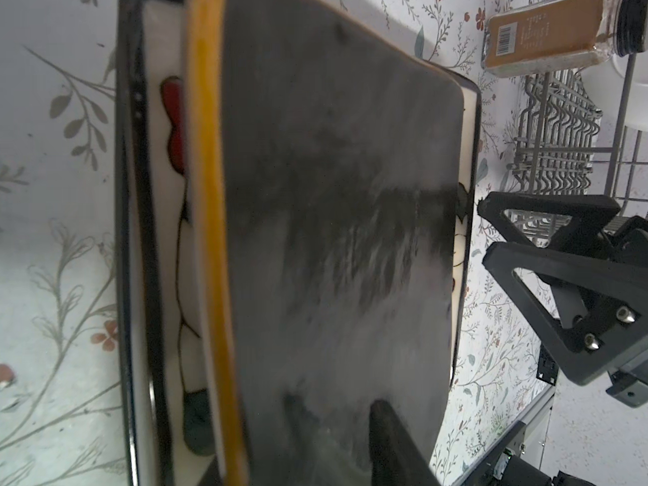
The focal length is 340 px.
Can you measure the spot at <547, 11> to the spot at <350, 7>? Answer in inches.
6.8 inches

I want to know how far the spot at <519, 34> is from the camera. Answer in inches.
10.6 inches

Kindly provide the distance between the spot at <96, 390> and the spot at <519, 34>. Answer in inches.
14.0 inches

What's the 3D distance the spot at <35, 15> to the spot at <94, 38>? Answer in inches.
0.6 inches

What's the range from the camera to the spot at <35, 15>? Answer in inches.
4.2 inches

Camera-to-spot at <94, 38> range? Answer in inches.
4.6 inches

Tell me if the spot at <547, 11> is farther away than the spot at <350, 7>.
Yep

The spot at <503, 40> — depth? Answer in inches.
10.9 inches

